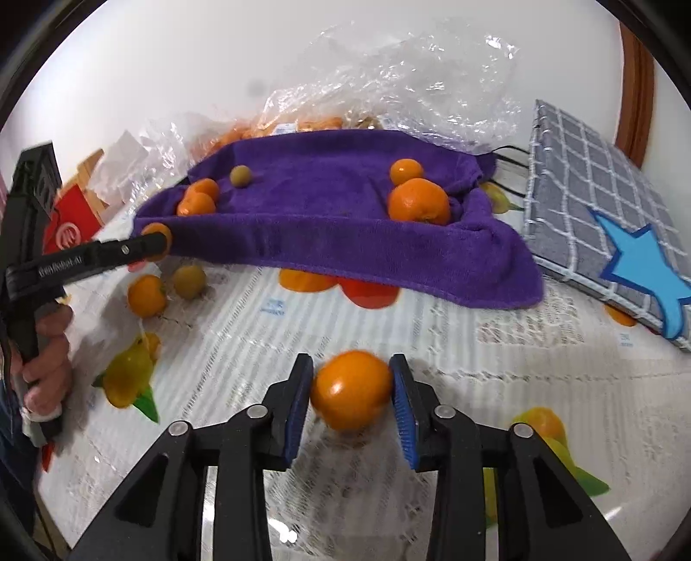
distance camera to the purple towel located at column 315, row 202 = 9.0 inches.
